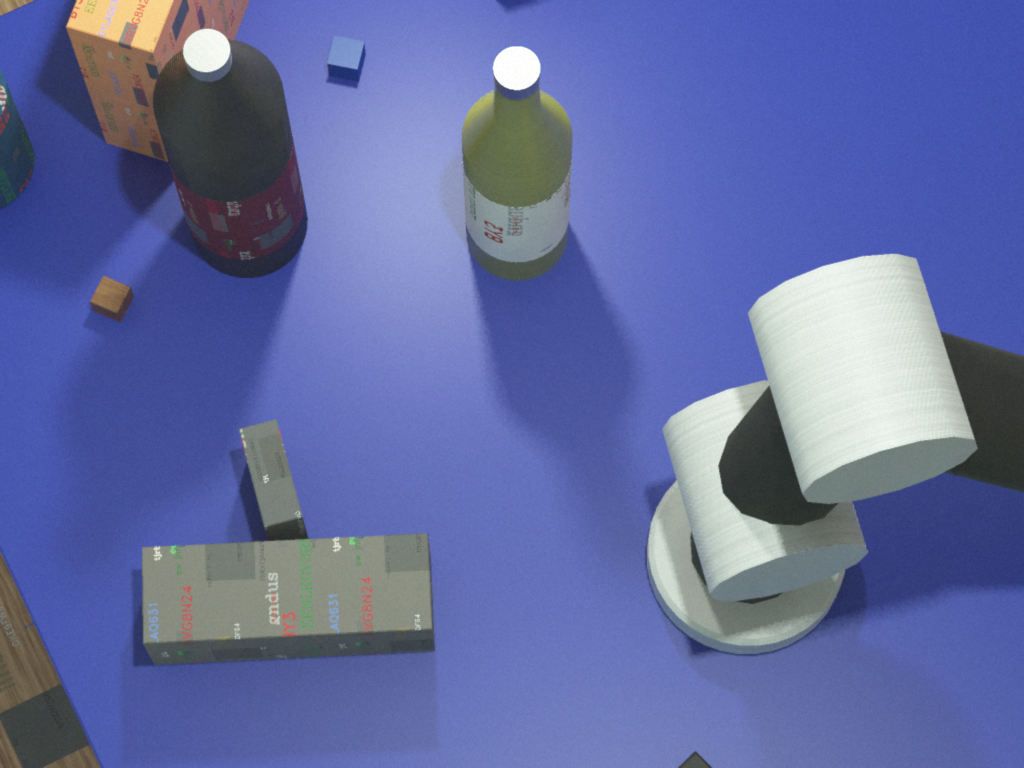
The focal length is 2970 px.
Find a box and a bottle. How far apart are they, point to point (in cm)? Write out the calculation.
Box: pixel (273, 482), depth ≈ 206.9 cm
Bottle: pixel (517, 172), depth ≈ 200.3 cm
Difference across the image ≈ 27.1 cm
Depth difference = 206.9 − 200.3 = 6.6 cm
Distance = √(difference across the image² + depth difference²) = √(27.1² + 6.6²) = 27.9 cm
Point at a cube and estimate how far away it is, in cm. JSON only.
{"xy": [112, 299], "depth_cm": 216.4}
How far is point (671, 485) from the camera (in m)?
2.144
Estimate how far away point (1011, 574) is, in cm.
212.3
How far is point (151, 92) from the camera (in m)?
2.093
